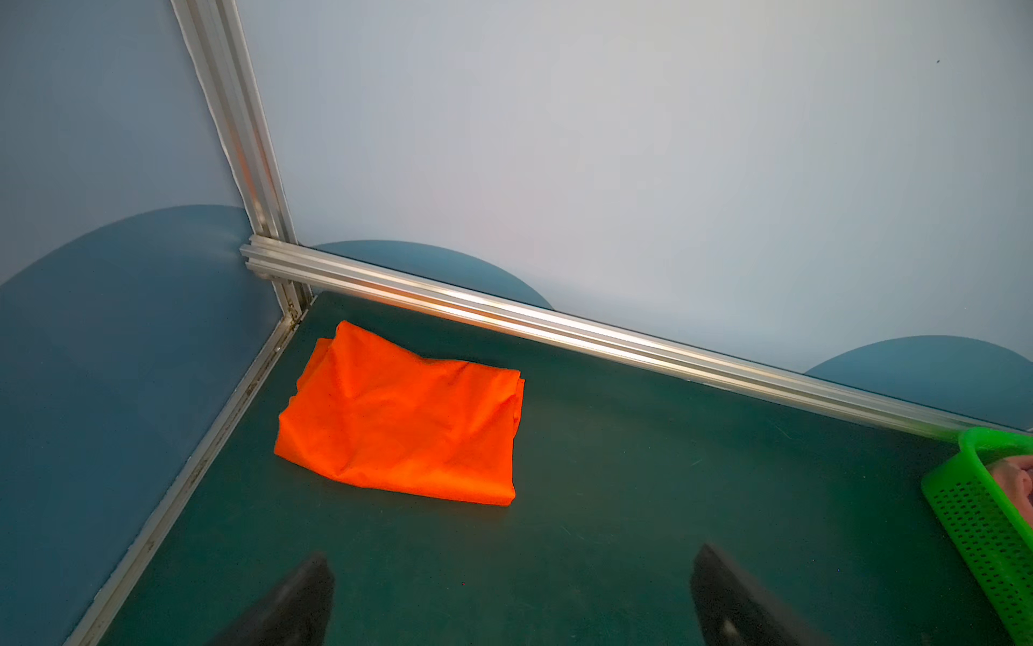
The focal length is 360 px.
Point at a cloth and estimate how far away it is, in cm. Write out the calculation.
Pixel: (393, 420)
Opposite edges: (298, 388), (512, 450)
Size in the image = sqrt((512 - 298)^2 + (450 - 388)^2) = 223 px
Physical size ≈ 24.0 cm
Depth = focal length * physical size / size in the image = 360 * 24.0 / 223 = 38.7 cm
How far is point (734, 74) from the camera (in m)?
0.301
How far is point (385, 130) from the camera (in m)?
0.369
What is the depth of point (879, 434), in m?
0.602
